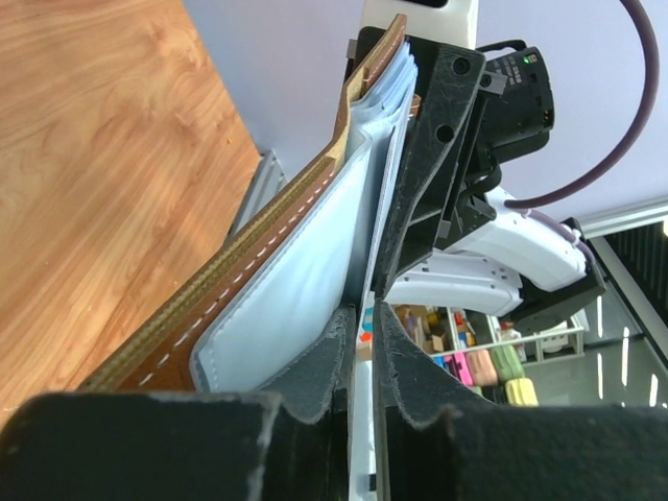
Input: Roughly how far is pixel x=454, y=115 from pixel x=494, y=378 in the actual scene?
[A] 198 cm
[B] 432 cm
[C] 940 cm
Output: [B] 432 cm
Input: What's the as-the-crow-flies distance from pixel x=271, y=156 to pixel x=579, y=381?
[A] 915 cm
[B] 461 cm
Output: [B] 461 cm
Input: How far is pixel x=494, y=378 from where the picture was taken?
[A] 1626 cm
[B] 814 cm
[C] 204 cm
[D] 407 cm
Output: [D] 407 cm
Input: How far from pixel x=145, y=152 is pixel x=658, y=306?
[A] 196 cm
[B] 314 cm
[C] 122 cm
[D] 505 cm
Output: [D] 505 cm
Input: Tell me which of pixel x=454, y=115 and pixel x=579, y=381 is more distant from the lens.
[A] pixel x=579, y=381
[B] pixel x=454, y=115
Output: [A] pixel x=579, y=381
